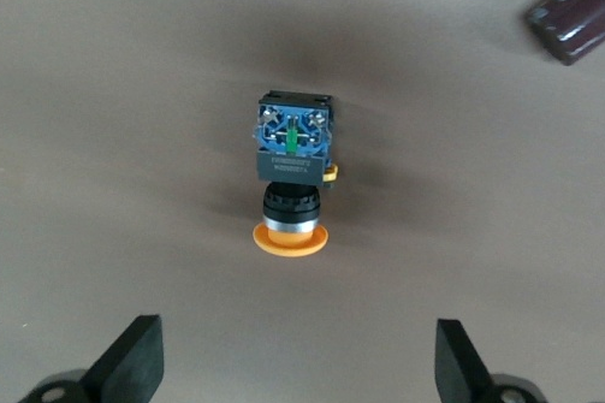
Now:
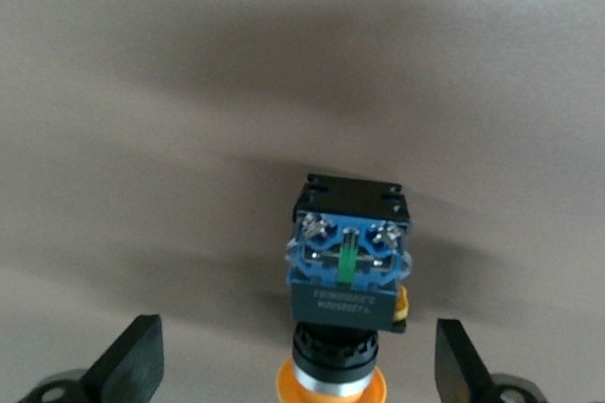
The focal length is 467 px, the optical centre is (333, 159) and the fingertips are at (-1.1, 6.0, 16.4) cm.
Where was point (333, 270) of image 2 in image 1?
[283, 144]
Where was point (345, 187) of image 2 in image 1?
[292, 94]
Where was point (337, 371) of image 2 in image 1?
[290, 214]
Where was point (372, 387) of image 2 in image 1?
[317, 233]
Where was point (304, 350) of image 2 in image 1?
[269, 203]
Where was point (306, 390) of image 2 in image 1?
[273, 232]
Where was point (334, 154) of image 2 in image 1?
[286, 76]
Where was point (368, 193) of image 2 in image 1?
[306, 97]
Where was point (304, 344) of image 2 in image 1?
[269, 199]
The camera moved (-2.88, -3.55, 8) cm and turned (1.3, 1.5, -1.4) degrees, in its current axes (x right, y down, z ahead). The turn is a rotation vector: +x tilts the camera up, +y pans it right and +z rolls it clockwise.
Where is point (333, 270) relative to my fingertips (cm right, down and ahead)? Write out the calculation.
Same point in image 1: (283, 144)
Lens distortion: small
With the camera's turn undone = (283, 144) rotated by (-1.3, -1.5, 1.4) degrees = (271, 153)
Shift in y = 153 - 270 = -117 px
Pixels from centre = 153 - 159 = -6 px
Depth = (focal length · move down - pixels from centre · move ahead) / shift = (467 · (-3.55) - (-6) · 8) / (-117) = (-1657.85 - (-48)) / (-117) = -1609.85 / (-117) = 13.8 cm
Right of the camera = (x - centre x) · depth / focal length = (333 - 333) · 13.8 / 467 = 0.0 cm
Down from the camera = (y - centre y) · depth / focal length = (270 - 159) · 13.8 / 467 = 3.3 cm
Offset = (right, down, depth) - fingertips = (0.0, 3.3, 13.8) - (-1.1, 6.0, 16.4) = (1.1, -2.7, -2.6) cm
Between the fingers? no
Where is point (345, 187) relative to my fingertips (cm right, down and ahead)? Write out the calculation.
Same point in image 1: (292, 94)
Lens distortion: small
With the camera's turn undone = (292, 94) rotated by (-1.3, -1.5, 1.4) degrees = (281, 103)
Shift in y = 103 - 187 = -84 px
Pixels from centre = 103 - 159 = -56 px
Depth = (focal length · move down - pixels from centre · move ahead) / shift = (467 · (-3.55) - (-56) · 8) / (-84) = (-1657.85 - (-448)) / (-84) = -1209.85 / (-84) = 14.4 cm
Right of the camera = (x - centre x) · depth / focal length = (345 - 333) · 14.4 / 467 = 0.4 cm
Down from the camera = (y - centre y) · depth / focal length = (187 - 159) · 14.4 / 467 = 0.9 cm
Offset = (right, down, depth) - fingertips = (0.4, 0.9, 14.4) - (-1.1, 6.0, 16.4) = (1.5, -5.1, -2.0) cm
Between the fingers? no
